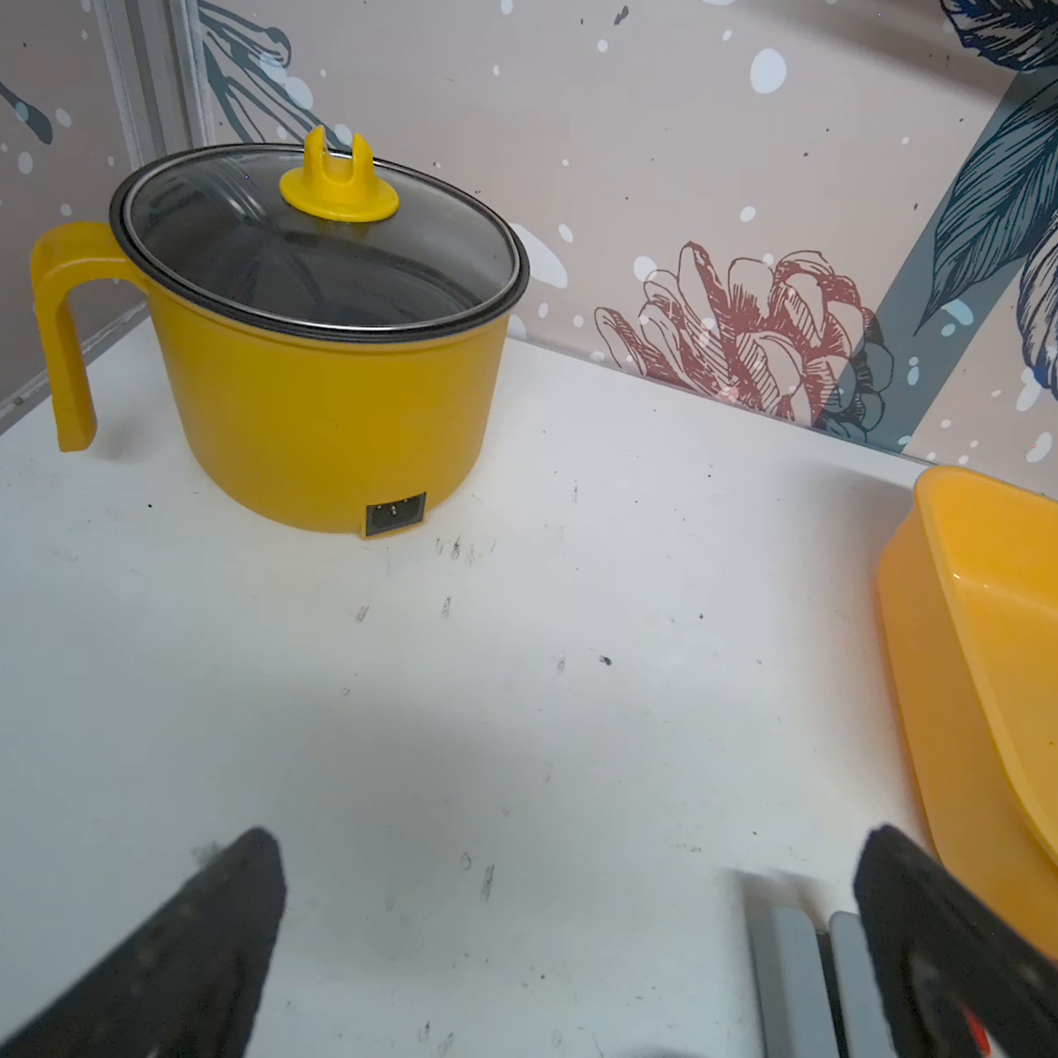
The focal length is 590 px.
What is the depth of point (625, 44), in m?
0.393
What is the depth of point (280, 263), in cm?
23.3
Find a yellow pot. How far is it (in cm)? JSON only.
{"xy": [326, 310], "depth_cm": 22.4}
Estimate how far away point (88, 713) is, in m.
0.227
